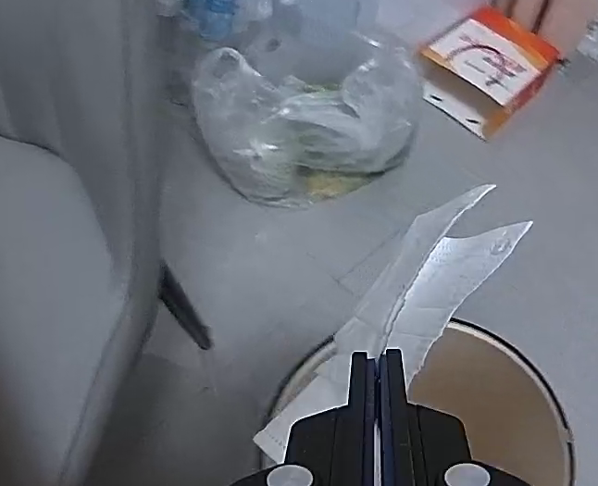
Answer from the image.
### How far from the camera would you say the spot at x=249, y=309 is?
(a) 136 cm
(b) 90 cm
(b)

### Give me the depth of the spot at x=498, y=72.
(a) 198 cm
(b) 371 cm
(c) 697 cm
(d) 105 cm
(d)

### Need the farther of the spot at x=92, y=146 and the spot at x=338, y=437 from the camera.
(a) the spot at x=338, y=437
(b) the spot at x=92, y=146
(b)

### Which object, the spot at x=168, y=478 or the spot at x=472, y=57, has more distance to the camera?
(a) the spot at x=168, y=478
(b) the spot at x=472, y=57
(b)

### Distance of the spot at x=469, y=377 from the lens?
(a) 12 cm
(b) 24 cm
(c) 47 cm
(c)

